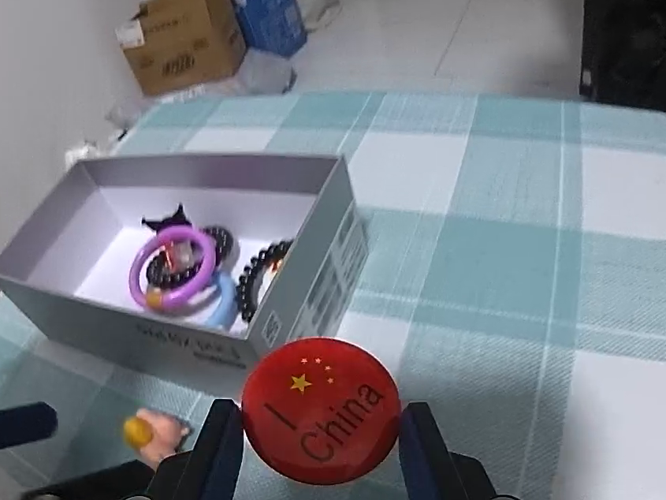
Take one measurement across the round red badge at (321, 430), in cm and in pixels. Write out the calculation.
True size: about 3.9 cm
Opposite edges: (321, 337), (321, 485)
Size in the image = 485 - 337 = 148 px
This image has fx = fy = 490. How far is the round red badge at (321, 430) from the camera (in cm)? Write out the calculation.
Depth = focal length * true size / size in the image = 490 * 3.9 / 148 = 12.9 cm
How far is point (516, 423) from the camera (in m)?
0.173
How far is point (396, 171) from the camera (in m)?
0.285
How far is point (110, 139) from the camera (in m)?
1.147
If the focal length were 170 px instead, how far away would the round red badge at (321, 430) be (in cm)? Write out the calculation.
Depth = focal length * true size / size in the image = 170 * 3.9 / 148 = 4.5 cm
